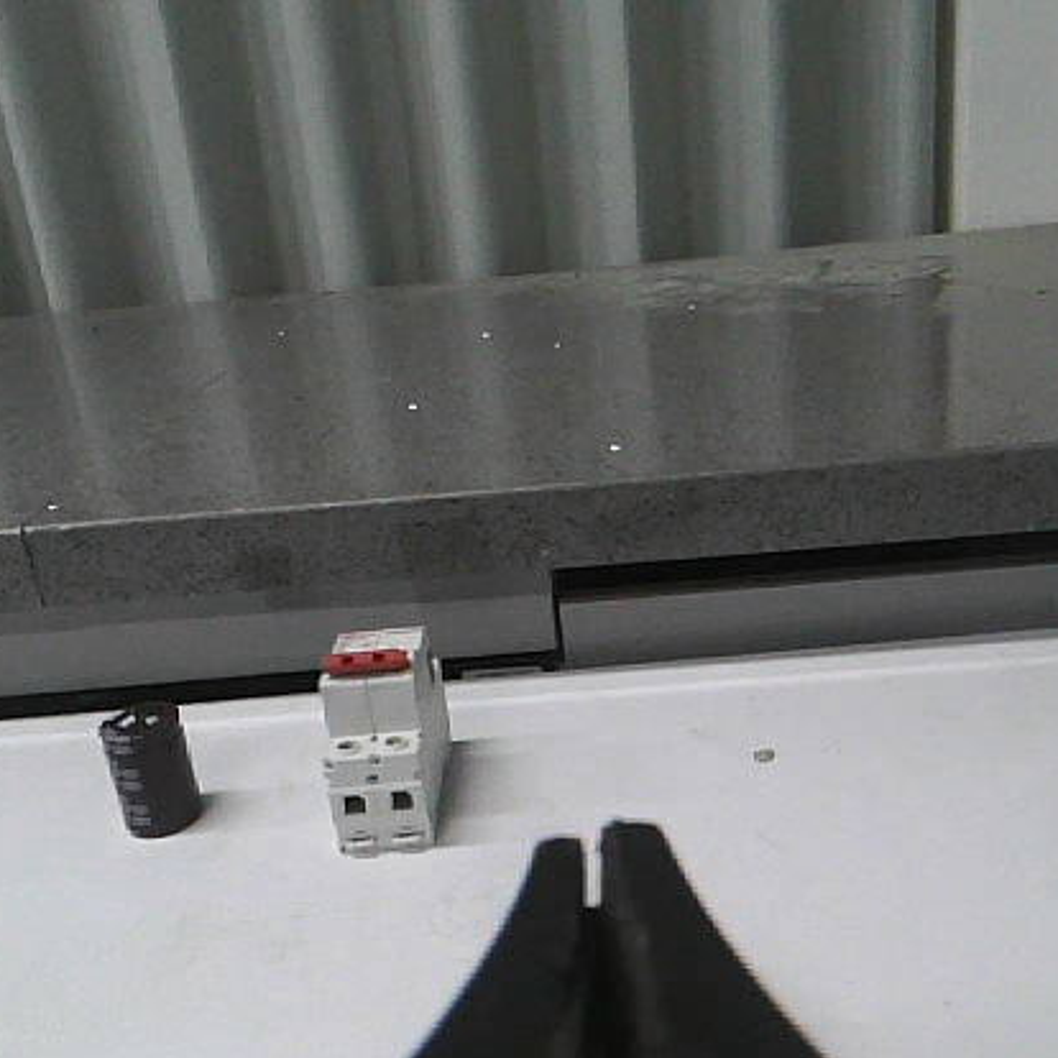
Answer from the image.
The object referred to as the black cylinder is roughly 2.1 inches long.
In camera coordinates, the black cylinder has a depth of 19.1 inches.
